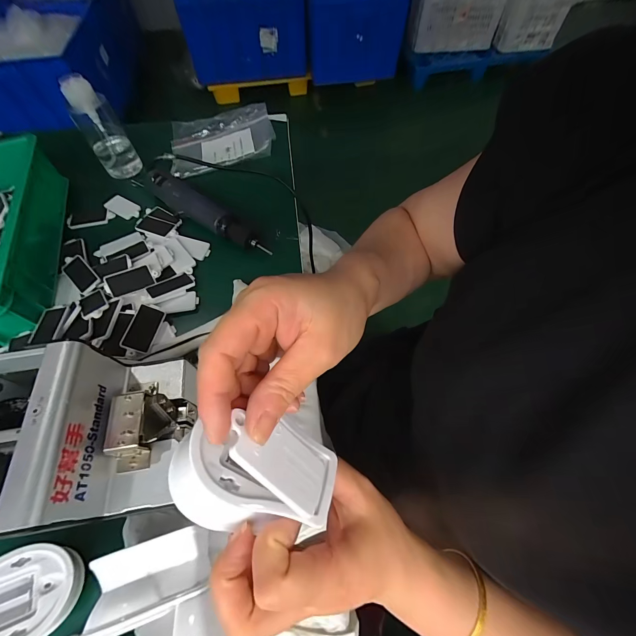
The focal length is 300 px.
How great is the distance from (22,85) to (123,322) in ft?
5.117

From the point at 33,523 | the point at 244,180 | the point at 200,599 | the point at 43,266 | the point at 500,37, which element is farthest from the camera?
the point at 500,37

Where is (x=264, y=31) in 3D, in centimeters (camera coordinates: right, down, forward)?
(-27.7, -149.4, 155.1)

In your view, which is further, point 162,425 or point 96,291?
point 96,291

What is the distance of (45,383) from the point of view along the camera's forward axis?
0.215 m

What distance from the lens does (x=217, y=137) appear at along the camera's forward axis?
0.580 metres

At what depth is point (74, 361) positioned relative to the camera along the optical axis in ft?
0.749

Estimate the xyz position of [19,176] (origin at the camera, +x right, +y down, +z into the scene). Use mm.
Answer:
(-435, -207, 434)

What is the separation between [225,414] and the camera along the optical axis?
0.478 ft

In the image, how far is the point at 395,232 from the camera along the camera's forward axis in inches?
11.73

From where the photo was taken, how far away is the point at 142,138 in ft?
2.168

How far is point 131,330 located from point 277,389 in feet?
0.970

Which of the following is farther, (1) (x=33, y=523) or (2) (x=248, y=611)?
(1) (x=33, y=523)

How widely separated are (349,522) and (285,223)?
1.390 ft

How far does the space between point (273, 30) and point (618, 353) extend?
6.876 ft

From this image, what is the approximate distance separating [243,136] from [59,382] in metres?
0.520

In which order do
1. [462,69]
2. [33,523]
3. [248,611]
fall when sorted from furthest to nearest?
1. [462,69]
2. [33,523]
3. [248,611]

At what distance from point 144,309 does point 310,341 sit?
1.018ft

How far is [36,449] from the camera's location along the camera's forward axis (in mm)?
196

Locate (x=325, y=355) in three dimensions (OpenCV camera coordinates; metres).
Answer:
(0.004, 0.021, 0.168)

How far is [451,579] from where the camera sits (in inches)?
8.18

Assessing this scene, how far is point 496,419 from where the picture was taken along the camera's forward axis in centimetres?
18.7
